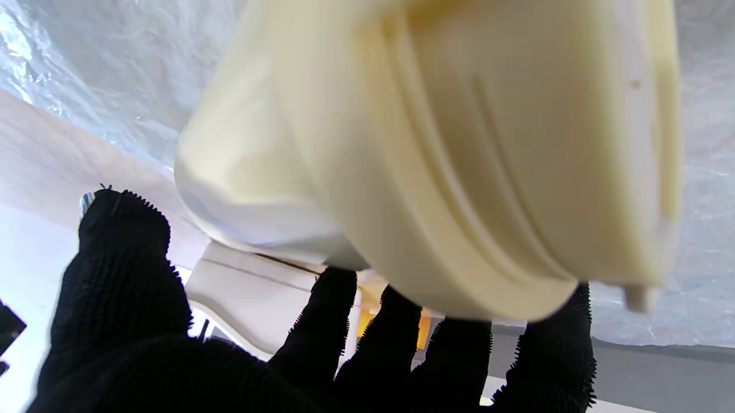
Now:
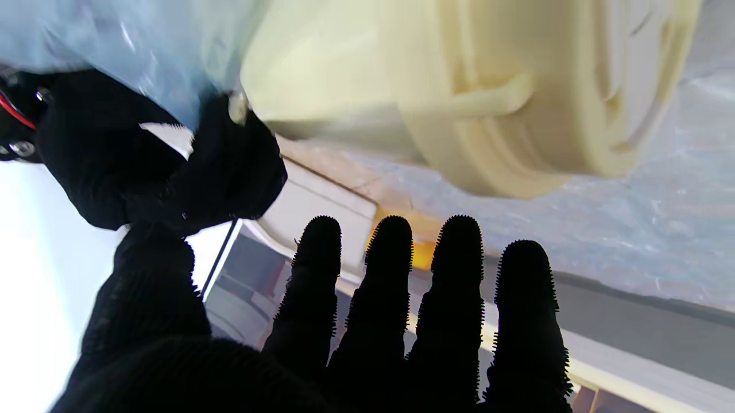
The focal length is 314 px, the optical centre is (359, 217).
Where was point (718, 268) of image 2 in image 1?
[713, 312]
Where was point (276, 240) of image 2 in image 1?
[258, 348]
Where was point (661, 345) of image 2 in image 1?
[680, 396]
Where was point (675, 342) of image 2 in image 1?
[692, 390]
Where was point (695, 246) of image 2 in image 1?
[688, 296]
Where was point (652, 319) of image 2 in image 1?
[662, 368]
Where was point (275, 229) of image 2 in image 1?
[256, 336]
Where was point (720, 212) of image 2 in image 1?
[706, 266]
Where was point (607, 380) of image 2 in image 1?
out of view
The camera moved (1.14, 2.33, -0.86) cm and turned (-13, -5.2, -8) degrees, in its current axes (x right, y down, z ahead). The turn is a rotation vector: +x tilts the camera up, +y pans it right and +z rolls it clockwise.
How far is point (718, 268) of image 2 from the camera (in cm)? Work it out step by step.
Match in image 1: (713, 312)
Lens distortion: too large to triangulate
Depth by eye ≈ 25.8 cm
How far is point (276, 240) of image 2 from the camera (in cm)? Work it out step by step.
Match in image 1: (258, 348)
Lens distortion: small
Without the rotation = (258, 348) rotated by (13, 5.2, 8) degrees = (283, 257)
Shift in y = 257 − 240 = 17 px
Pixels from centre = 257 − 217 = 40 px
Depth = (focal length × move down − pixels from centre × move ahead) ÷ shift = (314 × 2.33 − 40 × (-0.86)) ÷ 17 = (731.62 − (-34.4)) ÷ 17 = 766.02 ÷ 17 = 45.1 cm
